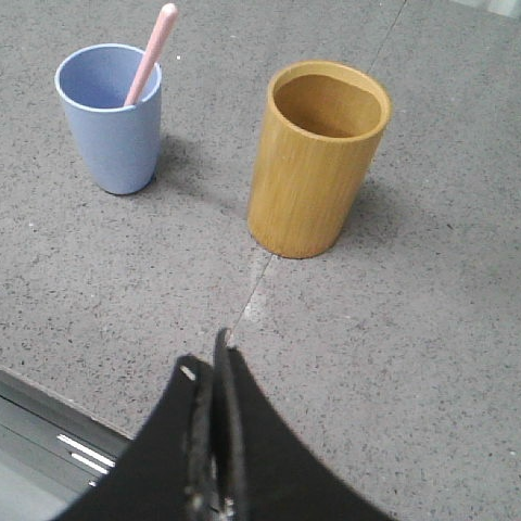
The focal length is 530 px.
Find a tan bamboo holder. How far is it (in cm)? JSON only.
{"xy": [328, 111], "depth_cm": 39.9}
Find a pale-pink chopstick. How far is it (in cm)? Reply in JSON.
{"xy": [142, 75], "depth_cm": 34.8}
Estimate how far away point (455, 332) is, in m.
0.40
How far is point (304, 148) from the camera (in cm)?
33.9
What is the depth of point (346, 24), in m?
0.63
